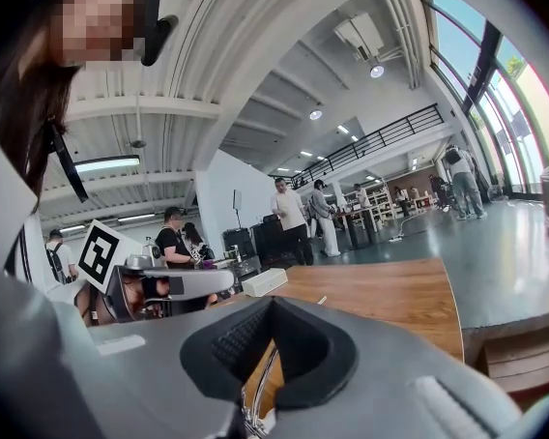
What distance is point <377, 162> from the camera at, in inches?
Its depth is about 194.7in.
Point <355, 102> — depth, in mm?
4905mm from the camera.
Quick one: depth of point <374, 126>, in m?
About 4.762m from the camera.
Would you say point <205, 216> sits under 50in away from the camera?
nope
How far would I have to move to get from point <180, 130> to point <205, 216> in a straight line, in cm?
I'd say 157.4cm.
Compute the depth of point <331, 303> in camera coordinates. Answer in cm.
It's 51.7cm away.
